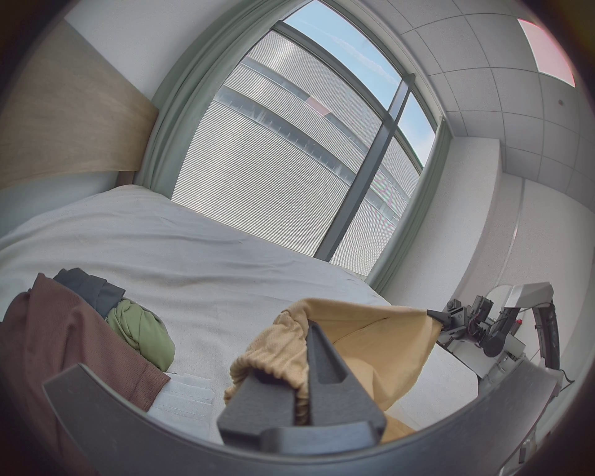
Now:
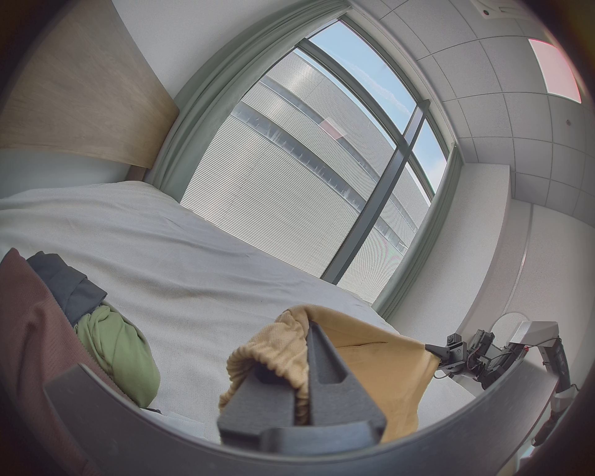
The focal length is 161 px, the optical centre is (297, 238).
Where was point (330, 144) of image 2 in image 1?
[318, 120]
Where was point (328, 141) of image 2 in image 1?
[315, 117]
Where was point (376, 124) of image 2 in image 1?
[362, 96]
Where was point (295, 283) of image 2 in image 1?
[288, 260]
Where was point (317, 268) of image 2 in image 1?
[310, 245]
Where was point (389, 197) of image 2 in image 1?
[378, 169]
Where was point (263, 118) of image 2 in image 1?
[245, 102]
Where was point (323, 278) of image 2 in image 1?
[316, 255]
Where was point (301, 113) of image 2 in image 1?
[282, 92]
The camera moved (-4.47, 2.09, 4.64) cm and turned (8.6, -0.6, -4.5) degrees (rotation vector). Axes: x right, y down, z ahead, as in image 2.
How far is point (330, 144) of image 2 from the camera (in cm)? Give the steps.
In image 1: (318, 120)
Lens distortion: too large to triangulate
Estimated depth: about 116.8 cm
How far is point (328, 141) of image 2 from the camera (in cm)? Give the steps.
In image 1: (315, 117)
Lens distortion: too large to triangulate
Estimated depth: about 115.5 cm
